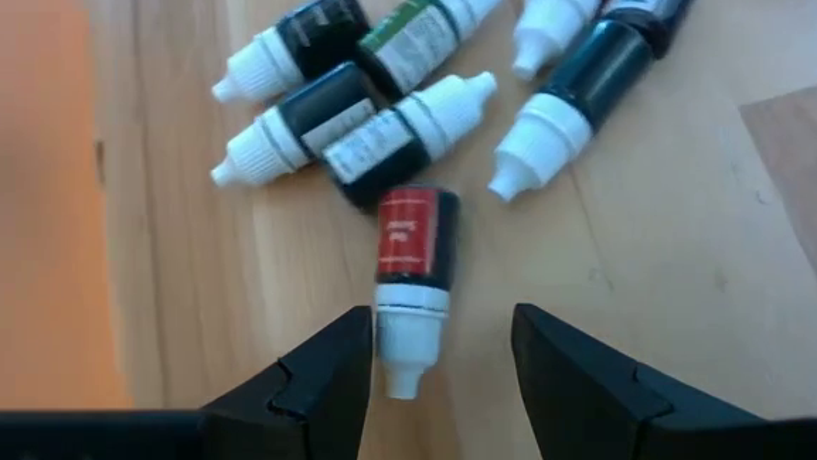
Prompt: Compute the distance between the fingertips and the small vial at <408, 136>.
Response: 4.6 centimetres

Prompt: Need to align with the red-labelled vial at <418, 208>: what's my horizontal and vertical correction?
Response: left: 0.7 centimetres and up: 2.9 centimetres

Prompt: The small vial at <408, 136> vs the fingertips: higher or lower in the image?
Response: higher

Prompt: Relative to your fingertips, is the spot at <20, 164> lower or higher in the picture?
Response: higher

